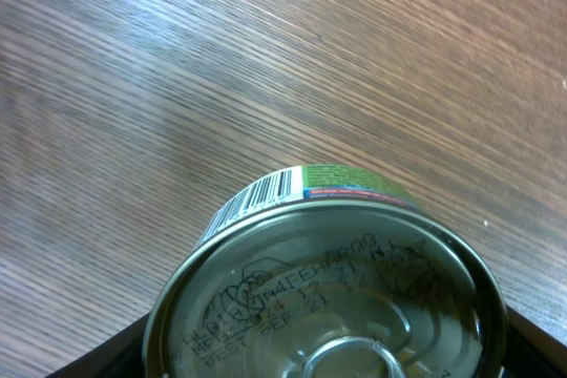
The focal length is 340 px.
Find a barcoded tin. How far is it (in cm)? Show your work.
Pixel: (328, 287)
Edge pixels: (176, 271), (488, 271)
Size in pixels = 488 - 176 = 312 px
Actual size: about 6.5 cm
Depth = focal length * actual size / size in pixels = 340 * 6.5 / 312 = 7.1 cm
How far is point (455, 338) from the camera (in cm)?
7.7
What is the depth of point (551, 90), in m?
0.15
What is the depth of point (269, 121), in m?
0.14
